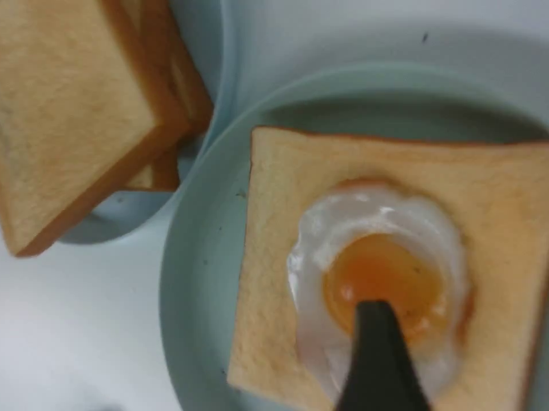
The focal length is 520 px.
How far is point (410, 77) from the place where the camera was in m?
0.20

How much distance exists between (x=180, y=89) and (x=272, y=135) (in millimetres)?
74

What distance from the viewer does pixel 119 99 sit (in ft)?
0.73

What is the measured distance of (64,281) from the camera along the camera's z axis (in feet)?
1.04

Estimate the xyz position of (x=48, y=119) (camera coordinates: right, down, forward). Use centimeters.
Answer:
(-10.6, -4.1, 24.5)

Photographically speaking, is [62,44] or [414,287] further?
[62,44]

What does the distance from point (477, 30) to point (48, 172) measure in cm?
19.7

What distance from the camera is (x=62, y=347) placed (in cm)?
31.6

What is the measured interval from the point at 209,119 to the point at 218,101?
0.039ft

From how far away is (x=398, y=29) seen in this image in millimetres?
217

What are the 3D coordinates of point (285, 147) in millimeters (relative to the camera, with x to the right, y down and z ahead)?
(4, -21, 191)

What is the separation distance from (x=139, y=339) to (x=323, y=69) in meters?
0.17

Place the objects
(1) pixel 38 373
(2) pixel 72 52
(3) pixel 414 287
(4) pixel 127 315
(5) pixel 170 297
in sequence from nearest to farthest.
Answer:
(3) pixel 414 287, (2) pixel 72 52, (5) pixel 170 297, (4) pixel 127 315, (1) pixel 38 373

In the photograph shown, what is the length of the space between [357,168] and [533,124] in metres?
0.06

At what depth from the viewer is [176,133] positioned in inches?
9.08

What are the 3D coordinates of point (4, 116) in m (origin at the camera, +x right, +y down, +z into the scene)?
(-0.135, -0.045, 0.259)

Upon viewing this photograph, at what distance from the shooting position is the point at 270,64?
0.25 meters

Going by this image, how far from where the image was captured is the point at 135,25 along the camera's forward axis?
9.07 inches

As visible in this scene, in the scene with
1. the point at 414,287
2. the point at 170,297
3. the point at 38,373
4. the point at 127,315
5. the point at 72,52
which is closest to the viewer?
the point at 414,287

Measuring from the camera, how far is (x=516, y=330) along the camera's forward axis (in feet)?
0.56

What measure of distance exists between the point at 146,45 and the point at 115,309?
0.493 ft

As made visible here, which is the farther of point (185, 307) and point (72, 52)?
point (185, 307)
